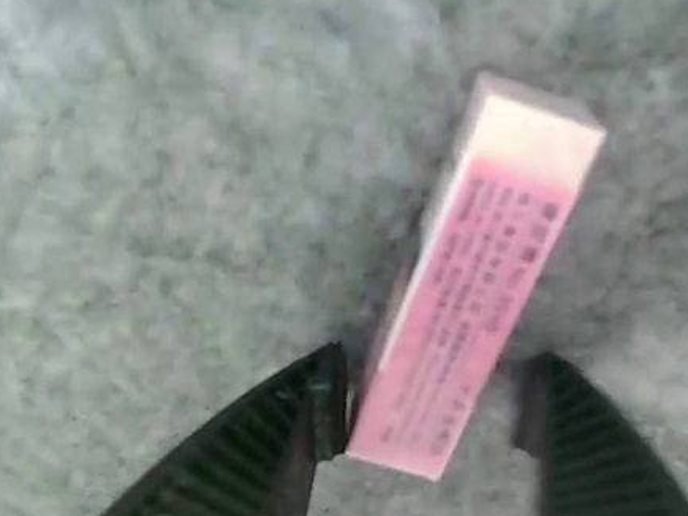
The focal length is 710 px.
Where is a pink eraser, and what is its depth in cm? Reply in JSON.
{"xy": [481, 266], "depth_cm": 10.0}
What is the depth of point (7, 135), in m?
0.11
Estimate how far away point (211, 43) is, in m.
0.10
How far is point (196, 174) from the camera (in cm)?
10.9
